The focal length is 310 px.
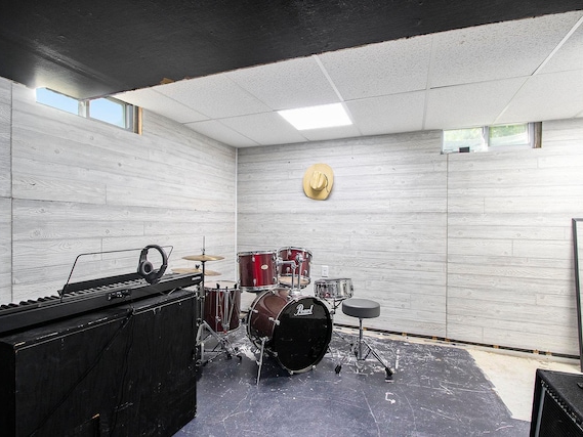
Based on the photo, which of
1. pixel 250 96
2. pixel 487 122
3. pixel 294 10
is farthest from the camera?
pixel 487 122

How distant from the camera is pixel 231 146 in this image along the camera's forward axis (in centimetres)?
440

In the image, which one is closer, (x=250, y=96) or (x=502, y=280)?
(x=250, y=96)

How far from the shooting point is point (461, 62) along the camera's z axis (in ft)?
6.93

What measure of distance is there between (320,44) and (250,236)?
385 centimetres

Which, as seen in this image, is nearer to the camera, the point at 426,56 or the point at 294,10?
the point at 294,10

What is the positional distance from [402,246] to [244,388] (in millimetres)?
2361

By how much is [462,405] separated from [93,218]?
320 centimetres

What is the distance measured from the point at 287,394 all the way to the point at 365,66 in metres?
2.52

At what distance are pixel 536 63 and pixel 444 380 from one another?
253cm

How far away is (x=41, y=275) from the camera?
2115 millimetres

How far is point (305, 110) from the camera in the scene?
9.93 feet

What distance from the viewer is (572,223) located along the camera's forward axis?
3237mm

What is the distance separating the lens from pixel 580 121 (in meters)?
3.22

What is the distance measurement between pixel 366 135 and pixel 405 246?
4.70ft

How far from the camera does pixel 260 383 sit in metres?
2.65

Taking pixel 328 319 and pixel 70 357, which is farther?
pixel 328 319

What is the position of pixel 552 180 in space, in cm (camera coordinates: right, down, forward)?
(268, -39, 331)

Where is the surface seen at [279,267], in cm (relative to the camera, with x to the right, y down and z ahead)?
(-14, 56, 354)

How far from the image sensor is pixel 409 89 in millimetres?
2549

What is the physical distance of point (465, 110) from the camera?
9.83ft

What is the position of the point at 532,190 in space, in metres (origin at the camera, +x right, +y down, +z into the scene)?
(2.52, -0.29, 3.37)

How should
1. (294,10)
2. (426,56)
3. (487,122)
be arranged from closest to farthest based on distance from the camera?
(294,10)
(426,56)
(487,122)
